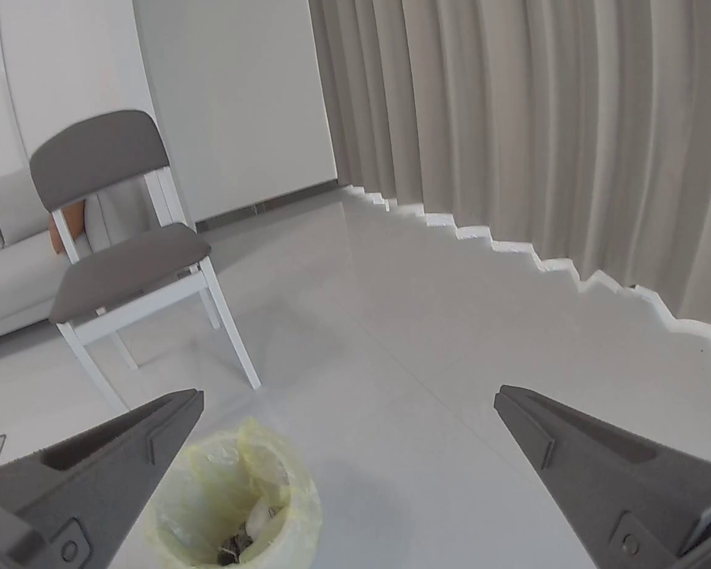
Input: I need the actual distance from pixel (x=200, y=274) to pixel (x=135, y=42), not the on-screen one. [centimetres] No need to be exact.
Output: Roughly 110 cm.
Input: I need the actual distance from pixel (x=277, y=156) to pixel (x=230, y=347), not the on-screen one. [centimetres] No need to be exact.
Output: Roughly 153 cm.
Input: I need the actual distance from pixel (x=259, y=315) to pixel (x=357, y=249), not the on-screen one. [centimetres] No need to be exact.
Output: Roughly 57 cm.
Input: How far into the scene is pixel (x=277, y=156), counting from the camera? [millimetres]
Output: Approximately 2084 mm.
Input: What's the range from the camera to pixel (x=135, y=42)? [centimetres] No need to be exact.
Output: 88 cm.
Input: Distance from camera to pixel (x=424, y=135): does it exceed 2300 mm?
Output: no
